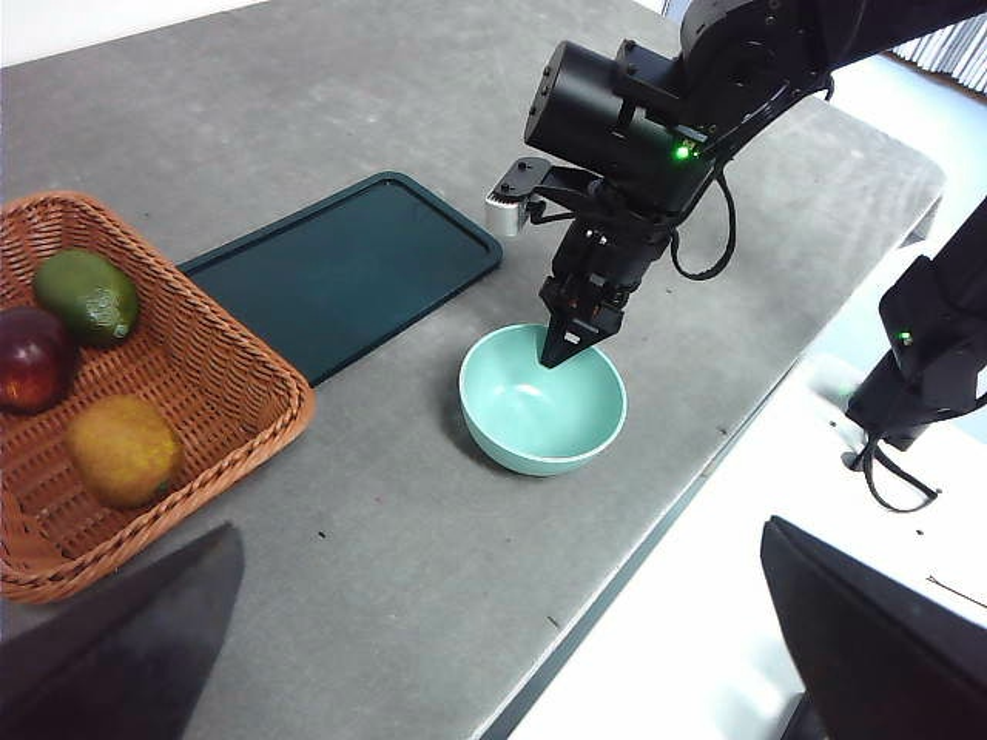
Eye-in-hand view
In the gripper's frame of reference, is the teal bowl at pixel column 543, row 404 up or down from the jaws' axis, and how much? 142 millimetres down
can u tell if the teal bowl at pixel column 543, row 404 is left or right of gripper right
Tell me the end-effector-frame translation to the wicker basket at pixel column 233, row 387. 186 millimetres left, 107 millimetres down, 339 millimetres forward
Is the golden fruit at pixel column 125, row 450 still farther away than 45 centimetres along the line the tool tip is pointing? no
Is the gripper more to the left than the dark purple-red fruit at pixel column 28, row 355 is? no
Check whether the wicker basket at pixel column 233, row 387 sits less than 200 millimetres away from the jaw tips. no
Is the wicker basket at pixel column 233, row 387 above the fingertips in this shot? yes
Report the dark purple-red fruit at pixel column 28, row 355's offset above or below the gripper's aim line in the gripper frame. 71 millimetres down
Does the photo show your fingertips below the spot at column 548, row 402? yes
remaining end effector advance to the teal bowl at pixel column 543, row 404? 391 millimetres
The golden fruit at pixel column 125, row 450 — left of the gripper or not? yes
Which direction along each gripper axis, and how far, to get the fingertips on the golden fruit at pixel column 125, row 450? 221 millimetres left, 116 millimetres down, 262 millimetres forward
